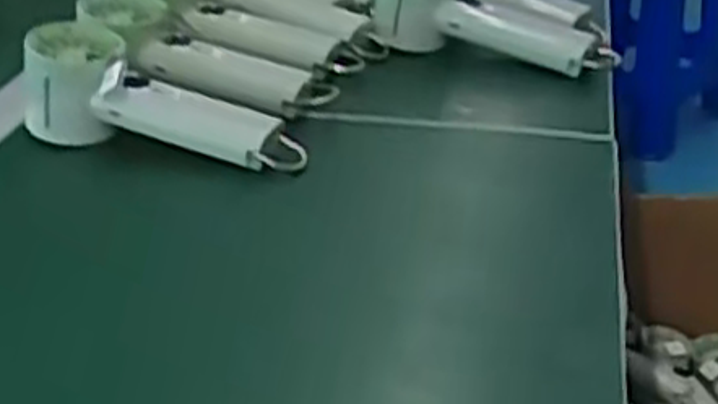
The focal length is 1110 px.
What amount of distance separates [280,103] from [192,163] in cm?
8.5

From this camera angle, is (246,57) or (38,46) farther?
(246,57)

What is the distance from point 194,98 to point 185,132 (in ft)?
0.086

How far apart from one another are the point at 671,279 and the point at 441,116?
685 millimetres

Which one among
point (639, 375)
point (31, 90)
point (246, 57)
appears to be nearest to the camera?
point (31, 90)

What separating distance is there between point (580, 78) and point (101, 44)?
1.152ft

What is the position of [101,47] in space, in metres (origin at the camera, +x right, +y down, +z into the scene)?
(-0.170, -0.102, 0.726)

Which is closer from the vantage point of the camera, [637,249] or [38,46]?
[38,46]

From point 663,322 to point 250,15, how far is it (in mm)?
790

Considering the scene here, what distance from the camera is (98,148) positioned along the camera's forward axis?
712 millimetres

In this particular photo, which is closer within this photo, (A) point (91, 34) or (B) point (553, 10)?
(A) point (91, 34)

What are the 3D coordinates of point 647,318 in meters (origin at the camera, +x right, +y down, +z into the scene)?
(0.362, 0.147, 1.404)

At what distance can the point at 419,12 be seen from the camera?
83.8 centimetres

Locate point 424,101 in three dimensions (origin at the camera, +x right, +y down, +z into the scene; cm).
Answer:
(4.6, -7.1, 77.9)

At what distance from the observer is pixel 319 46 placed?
2.702ft

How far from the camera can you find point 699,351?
1.394m

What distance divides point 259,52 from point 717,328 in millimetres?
855

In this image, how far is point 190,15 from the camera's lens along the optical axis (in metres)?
0.815

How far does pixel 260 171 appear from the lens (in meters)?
0.680

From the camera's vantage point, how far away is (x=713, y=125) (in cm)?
278.3

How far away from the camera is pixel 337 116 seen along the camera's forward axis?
0.751 metres

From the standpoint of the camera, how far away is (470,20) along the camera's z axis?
83.8cm

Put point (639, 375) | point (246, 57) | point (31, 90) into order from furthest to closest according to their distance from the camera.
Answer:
point (639, 375) > point (246, 57) > point (31, 90)
